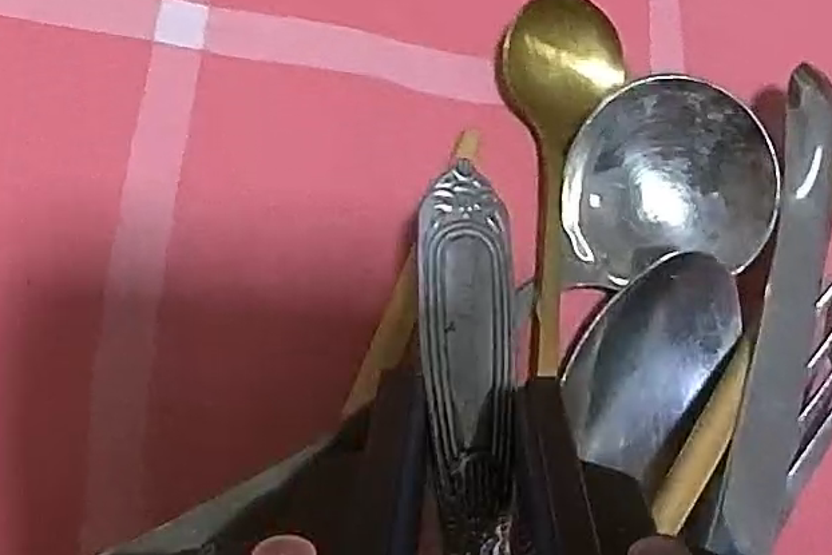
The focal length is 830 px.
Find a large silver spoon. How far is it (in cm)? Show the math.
Location: (676, 169)
Edges: (664, 76), (672, 255)
Size in the image = √((672 − 664)² + (255 − 76)²) = 179 px
Real size ≈ 3.5 cm
Depth = focal length × real size / size in the image = 830 × 3.5 / 179 = 16.2 cm
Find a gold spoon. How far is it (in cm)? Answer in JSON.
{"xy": [559, 48], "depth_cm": 15.7}
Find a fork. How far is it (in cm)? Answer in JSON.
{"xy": [817, 440], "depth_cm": 15.5}
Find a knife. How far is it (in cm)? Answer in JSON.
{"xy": [801, 273], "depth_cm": 15.3}
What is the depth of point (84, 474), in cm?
11.1
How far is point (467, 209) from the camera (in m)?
0.142
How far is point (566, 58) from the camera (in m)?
0.157
